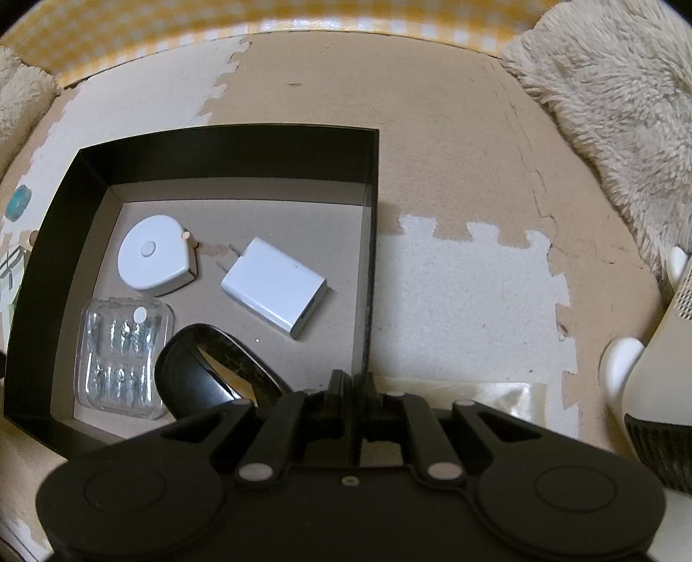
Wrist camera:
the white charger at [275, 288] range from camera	158 millimeters
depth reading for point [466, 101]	251 millimeters
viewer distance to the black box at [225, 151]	157 millimeters
